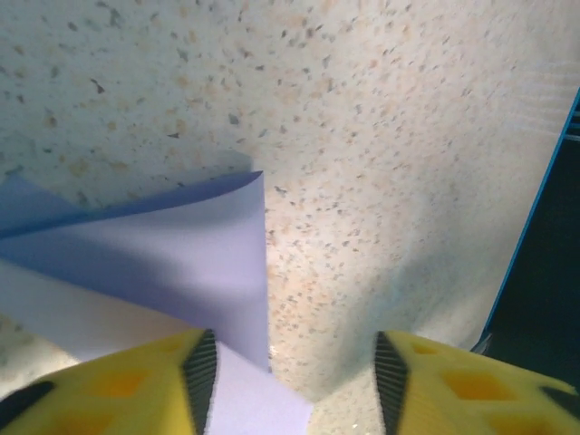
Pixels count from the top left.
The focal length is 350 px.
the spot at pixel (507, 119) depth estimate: 11.8in
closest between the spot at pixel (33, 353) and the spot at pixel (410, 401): The spot at pixel (410, 401)
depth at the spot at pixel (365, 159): 6.5in
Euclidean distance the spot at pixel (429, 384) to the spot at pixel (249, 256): 3.1in
